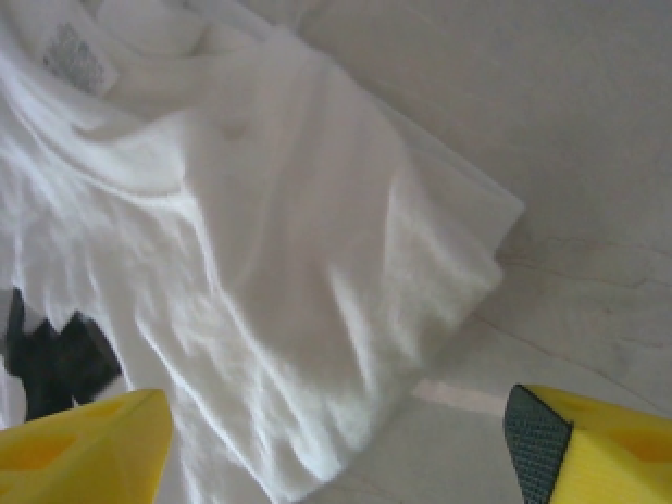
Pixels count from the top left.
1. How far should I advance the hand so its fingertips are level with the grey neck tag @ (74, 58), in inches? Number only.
3.6
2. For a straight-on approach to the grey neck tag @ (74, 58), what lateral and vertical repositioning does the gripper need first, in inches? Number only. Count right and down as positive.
[-3.7, -2.8]
